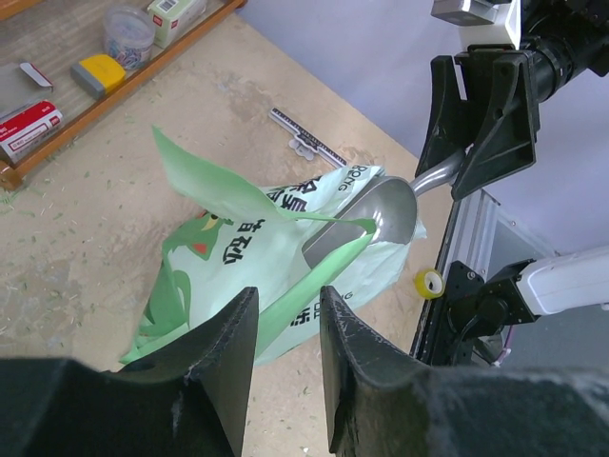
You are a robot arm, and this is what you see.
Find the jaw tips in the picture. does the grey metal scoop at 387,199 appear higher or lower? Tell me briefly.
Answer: In the picture, the grey metal scoop at 387,199 appears higher than the jaw tips.
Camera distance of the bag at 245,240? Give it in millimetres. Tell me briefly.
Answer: Somewhere near 288mm.
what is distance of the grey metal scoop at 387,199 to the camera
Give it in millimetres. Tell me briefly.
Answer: It's about 296mm away.
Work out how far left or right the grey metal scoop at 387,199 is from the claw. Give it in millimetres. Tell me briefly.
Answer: It comes to 72mm to the right.
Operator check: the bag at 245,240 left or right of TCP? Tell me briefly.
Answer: The bag at 245,240? left.
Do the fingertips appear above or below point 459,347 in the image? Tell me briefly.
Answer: In the image, the fingertips are above point 459,347.
